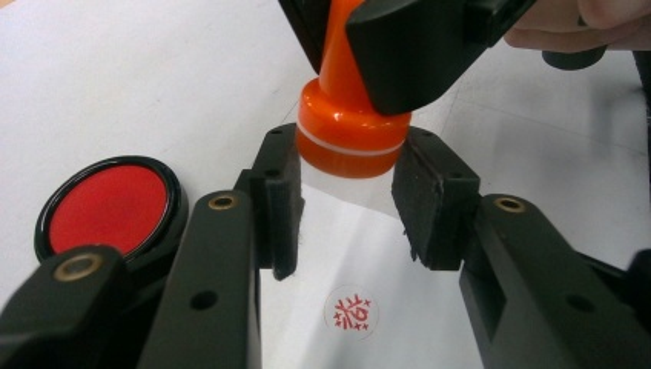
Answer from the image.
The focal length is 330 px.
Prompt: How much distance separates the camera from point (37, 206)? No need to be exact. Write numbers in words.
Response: Eighteen centimetres

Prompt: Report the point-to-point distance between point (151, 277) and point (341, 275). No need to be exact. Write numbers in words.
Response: Ten centimetres

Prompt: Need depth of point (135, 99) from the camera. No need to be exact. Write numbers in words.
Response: Twenty-two centimetres

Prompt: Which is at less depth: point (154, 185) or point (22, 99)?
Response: Point (154, 185)

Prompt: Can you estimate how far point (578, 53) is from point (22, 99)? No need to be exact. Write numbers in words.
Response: Thirty-three centimetres

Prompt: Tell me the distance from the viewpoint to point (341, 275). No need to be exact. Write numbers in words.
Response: Sixteen centimetres

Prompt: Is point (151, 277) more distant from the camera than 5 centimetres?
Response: Yep

